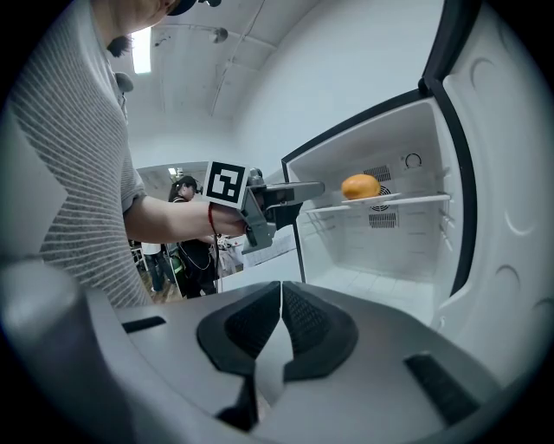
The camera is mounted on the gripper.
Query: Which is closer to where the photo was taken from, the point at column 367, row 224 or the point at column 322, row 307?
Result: the point at column 322, row 307
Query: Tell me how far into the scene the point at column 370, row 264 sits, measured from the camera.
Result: ~16.1 inches
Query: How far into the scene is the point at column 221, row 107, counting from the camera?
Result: ~73.8 inches
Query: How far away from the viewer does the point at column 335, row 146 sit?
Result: ~11.2 inches
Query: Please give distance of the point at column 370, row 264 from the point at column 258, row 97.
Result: ~85.2 inches
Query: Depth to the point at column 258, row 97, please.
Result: ~55.3 inches
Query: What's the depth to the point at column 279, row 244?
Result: ~53.2 inches
